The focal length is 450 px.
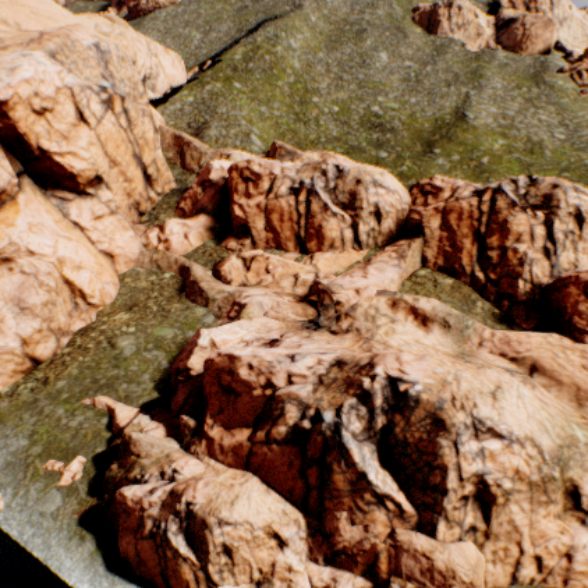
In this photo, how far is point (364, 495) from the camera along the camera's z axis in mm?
17717

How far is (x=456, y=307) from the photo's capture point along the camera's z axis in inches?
1355

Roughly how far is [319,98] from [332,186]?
3386 centimetres

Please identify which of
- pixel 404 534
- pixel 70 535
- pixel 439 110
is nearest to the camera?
pixel 404 534

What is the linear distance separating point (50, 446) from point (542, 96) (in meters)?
77.5

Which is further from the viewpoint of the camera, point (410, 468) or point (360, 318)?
point (360, 318)

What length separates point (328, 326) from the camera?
1184 inches

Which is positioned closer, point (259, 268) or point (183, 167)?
point (259, 268)

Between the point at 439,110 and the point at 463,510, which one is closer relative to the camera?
the point at 463,510

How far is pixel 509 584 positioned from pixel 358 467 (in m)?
8.28

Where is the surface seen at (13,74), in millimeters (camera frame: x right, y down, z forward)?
(-20731, -15961, 34567)

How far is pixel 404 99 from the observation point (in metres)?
70.3

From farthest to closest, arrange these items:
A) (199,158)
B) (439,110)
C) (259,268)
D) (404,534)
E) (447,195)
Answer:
(439,110)
(199,158)
(447,195)
(259,268)
(404,534)

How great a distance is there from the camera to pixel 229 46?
78906 mm

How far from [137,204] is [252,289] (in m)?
18.3

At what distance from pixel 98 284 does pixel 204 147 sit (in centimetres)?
2594

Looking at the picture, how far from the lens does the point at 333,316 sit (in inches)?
1203

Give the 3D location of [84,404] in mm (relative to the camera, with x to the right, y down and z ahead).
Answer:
(-12933, 6886, 26674)

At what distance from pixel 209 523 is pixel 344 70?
74.9 m

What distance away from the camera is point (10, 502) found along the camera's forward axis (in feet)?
71.0

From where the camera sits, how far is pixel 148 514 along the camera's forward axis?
18.5 m

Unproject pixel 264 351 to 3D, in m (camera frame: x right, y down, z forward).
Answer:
(-1.59, 3.12, 23.27)

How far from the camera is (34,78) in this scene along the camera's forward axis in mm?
35214
